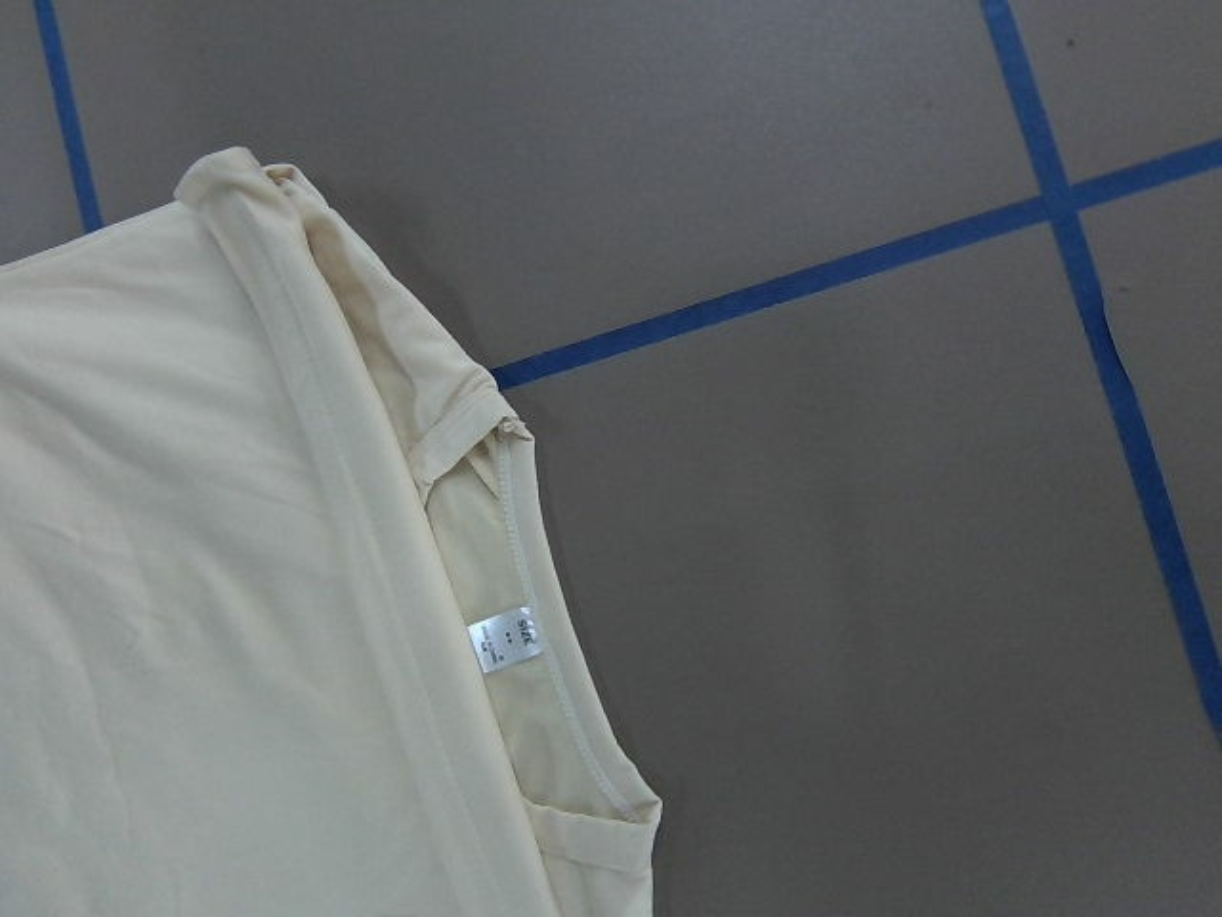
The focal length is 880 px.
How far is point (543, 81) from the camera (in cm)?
37.2
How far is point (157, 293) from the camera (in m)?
0.399
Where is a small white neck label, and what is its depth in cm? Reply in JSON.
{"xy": [506, 639], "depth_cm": 36.0}
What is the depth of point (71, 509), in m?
0.401
